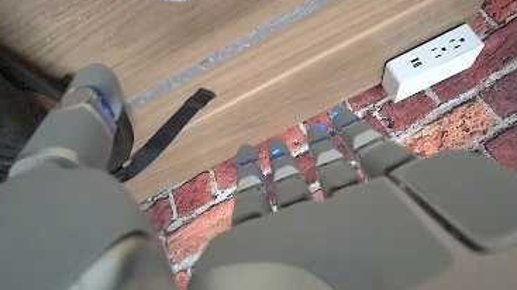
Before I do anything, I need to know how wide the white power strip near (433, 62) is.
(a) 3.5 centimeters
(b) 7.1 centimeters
b
